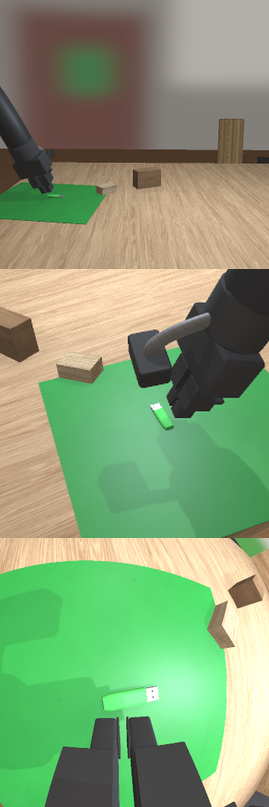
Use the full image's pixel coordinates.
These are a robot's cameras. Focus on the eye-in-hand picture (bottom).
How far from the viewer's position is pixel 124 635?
11.5 centimetres

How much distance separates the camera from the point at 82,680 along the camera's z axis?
0.102 metres

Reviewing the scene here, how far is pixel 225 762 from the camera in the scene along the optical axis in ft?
0.631

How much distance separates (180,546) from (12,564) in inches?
9.37

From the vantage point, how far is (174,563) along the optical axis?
0.144 meters

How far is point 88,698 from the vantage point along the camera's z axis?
0.340ft

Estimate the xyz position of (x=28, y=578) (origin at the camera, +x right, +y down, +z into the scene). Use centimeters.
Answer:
(-9.6, -8.8, 8.1)

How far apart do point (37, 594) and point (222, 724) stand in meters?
0.275

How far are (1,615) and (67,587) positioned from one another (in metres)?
0.066

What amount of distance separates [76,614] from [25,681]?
0.225ft

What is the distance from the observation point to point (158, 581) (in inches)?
5.14

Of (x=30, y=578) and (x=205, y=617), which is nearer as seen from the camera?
(x=30, y=578)

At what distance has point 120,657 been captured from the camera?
11.4 centimetres

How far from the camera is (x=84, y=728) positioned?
0.334 feet

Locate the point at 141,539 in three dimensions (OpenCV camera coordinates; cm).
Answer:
(1.4, -17.9, 12.7)

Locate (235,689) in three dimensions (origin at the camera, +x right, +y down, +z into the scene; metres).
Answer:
(0.168, 0.027, 0.187)

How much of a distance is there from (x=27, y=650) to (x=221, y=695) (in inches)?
8.93

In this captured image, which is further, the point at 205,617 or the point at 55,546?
the point at 205,617

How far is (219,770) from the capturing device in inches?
7.28

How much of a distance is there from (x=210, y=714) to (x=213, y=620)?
122mm
